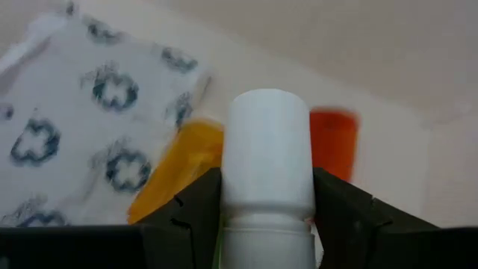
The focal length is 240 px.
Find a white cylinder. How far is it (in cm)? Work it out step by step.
Pixel: (267, 156)
Edge pixels: (222, 178), (313, 178)
Apparent size = 313 - 222 = 91 px
Real size ≈ 3.4 cm
Distance from the camera = focal length × real size / apparent size = 240 × 3.4 / 91 = 9.0 cm
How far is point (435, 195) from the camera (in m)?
0.190
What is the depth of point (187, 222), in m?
0.060
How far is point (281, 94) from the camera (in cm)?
10.2
